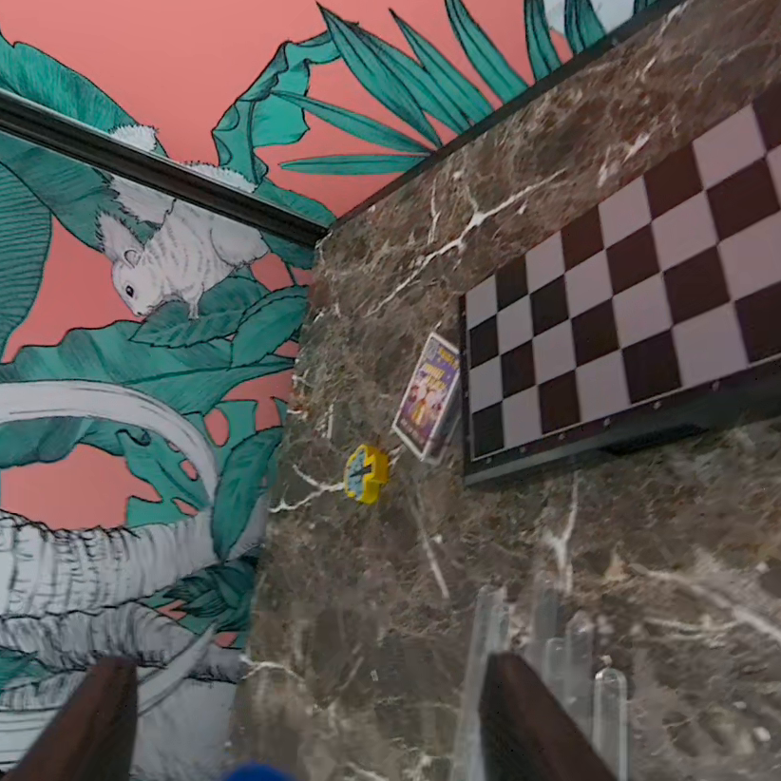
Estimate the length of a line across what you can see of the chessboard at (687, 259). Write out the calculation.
Real span ~ 14.4 cm
Endpoints: (658, 161), (735, 422)
Span in the image = sqrt((735 - 658)**2 + (422 - 161)**2) = 272 px
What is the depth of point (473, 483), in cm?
44.5
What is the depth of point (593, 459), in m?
0.38
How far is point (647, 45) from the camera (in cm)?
44.6
